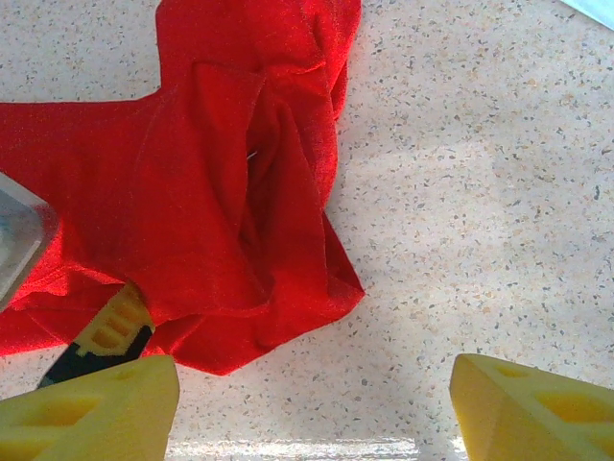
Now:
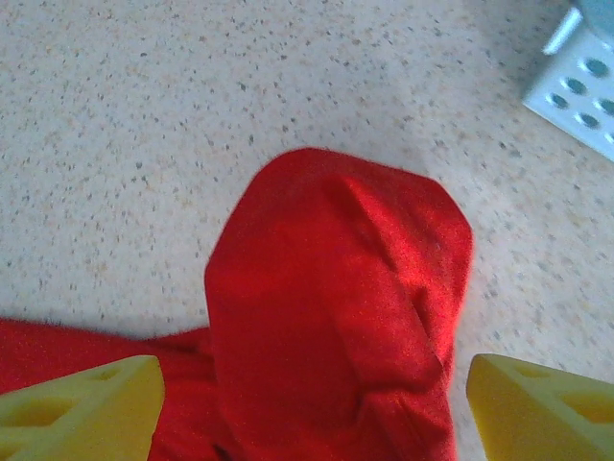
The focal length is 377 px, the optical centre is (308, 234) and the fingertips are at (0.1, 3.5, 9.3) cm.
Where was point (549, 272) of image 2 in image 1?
[419, 31]
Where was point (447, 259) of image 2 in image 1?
[338, 5]
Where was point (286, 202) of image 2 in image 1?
out of view
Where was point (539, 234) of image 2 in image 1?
[413, 5]
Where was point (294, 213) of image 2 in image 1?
out of view
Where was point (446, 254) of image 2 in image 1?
[337, 1]
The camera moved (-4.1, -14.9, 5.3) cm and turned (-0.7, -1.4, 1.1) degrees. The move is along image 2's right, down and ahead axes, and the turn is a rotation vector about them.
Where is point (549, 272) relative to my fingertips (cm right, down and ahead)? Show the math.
In image 1: (419, 31)
Lens distortion: small
Without the rotation = (419, 31) rotated by (0.7, 1.4, -1.1) degrees = (426, 21)
Parallax in y = 21 − 272 = -251 px
Pixels from centre = 21 − 234 = -213 px
Depth = (focal length × move down − pixels from centre × move ahead) ÷ parallax = (377 × (-14.9) − (-213) × 5.3) ÷ (-251) = (-5617.3 − (-1128.9)) ÷ (-251) = -4488.4 ÷ (-251) = 17.9 cm
Right of the camera ≈ 11.6 cm
Down from the camera ≈ 1.8 cm
From the fingertips = (right, down, depth) − fingertips = (11.6, 1.8, 17.9) − (0.1, 3.5, 9.3) = (11.5, -1.7, 8.6) cm
Between the fingers? no
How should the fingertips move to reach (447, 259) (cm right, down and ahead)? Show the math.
In image 1: (338, 5)
Lens distortion: small
Without the rotation = (338, 5) rotated by (0.7, 1.4, -1.1) degrees = (343, -2)
Parallax in y = -2 − 259 = -261 px
Pixels from centre = -2 − 234 = -236 px
Depth = (focal length × move down − pixels from centre × move ahead) ÷ parallax = (377 × (-14.9) − (-236) × 5.3) ÷ (-261) = (-5617.3 − (-1250.8)) ÷ (-261) = -4366.5 ÷ (-261) = 16.7 cm
Right of the camera = (x − centre x) × depth ÷ focal length = (447 − 308) × 16.7 ÷ 377 = 6.2 cm
Down from the camera = (y − centre y) × depth ÷ focal length = (259 − 234) × 16.7 ÷ 377 = 1.1 cm
From the fingertips = (right, down, depth) − fingertips = (6.2, 1.1, 16.7) − (0.1, 3.5, 9.3) = (6.1, -2.4, 7.4) cm
Between the fingers? no
